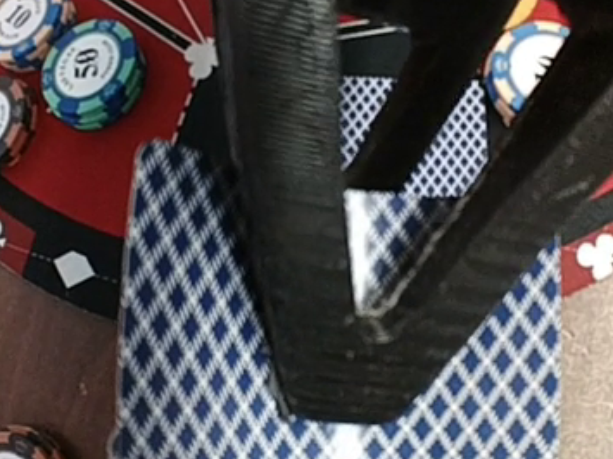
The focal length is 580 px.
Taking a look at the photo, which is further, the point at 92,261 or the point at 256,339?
the point at 92,261

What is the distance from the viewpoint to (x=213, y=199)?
68 millimetres

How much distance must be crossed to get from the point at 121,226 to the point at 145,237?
0.13 meters

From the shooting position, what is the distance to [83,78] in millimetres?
195

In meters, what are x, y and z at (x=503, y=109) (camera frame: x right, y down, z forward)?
(0.063, -0.038, 0.176)

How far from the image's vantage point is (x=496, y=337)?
0.07 meters

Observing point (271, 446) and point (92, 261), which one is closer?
point (271, 446)

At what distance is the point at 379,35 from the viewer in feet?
0.64

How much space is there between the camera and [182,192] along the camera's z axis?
0.222 ft

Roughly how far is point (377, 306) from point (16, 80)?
203 millimetres

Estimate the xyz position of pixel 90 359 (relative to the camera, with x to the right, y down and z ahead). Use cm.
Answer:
(-7.2, 4.4, 18.3)

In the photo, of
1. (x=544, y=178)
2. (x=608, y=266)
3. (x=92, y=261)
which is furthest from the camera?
(x=92, y=261)

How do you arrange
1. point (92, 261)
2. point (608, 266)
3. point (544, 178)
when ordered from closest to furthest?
point (544, 178), point (608, 266), point (92, 261)

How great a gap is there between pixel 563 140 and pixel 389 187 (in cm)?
5.6

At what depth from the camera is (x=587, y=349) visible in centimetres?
16.2

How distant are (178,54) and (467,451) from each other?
178 millimetres

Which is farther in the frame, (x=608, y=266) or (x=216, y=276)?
(x=608, y=266)

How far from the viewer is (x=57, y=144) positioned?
20.2 centimetres

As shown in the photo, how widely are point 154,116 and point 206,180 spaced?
0.14 m

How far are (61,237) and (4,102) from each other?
0.06 meters

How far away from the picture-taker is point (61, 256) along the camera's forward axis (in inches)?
7.51

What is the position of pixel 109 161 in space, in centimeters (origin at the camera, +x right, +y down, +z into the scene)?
(-7.0, -2.3, 19.7)

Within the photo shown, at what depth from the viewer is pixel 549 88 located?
0.06 meters
